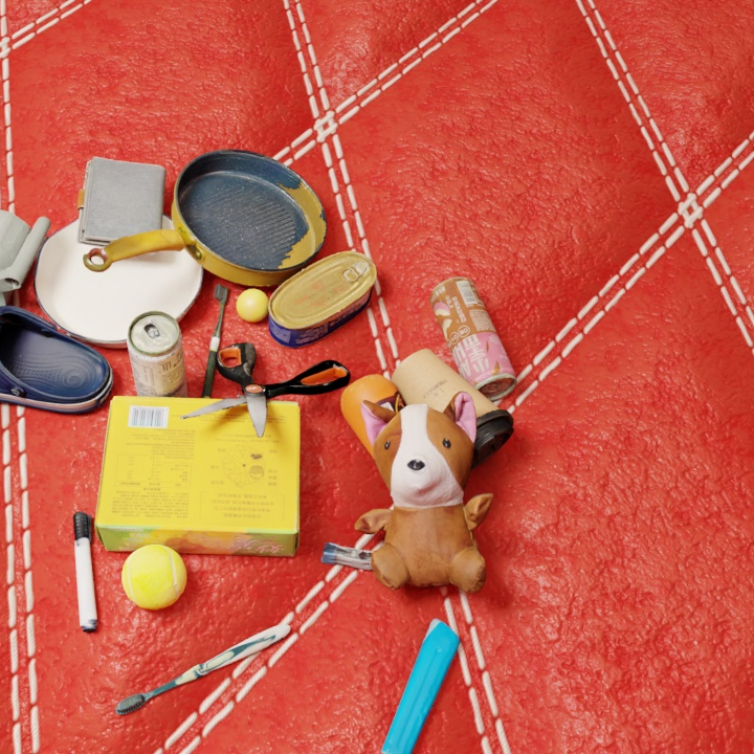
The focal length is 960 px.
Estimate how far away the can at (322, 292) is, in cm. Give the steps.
Edge pixels: (270, 332), (373, 263)
True size parallel to the image plane ≈ 15.1 cm
Apparent size = sqrt((373 - 270)^2 + (332 - 263)^2) = 124 px
Depth = focal length * true size / apparent size = 960 * 15.1 / 124 = 116.9 cm
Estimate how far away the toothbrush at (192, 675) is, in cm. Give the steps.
Edge pixels: (116, 712), (290, 626)
True size parallel to the image plane ≈ 19.4 cm
Apparent size = sqrt((290 - 116)^2 + (712 - 626)^2) = 194 px
Depth = focal length * true size / apparent size = 960 * 19.4 / 194 = 96.0 cm
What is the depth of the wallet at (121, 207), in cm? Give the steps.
Edge pixels: (101, 157), (101, 246)
True size parallel to the image plane ≈ 10.9 cm
Apparent size = 246 - 157 = 89 px
Depth = focal length * true size / apparent size = 960 * 10.9 / 89 = 117.6 cm
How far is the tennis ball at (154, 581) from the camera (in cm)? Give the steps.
Edge pixels: (154, 544), (154, 610)
True size parallel to the image plane ≈ 6.7 cm
Apparent size = 610 - 544 = 66 px
Depth = focal length * true size / apparent size = 960 * 6.7 / 66 = 97.5 cm
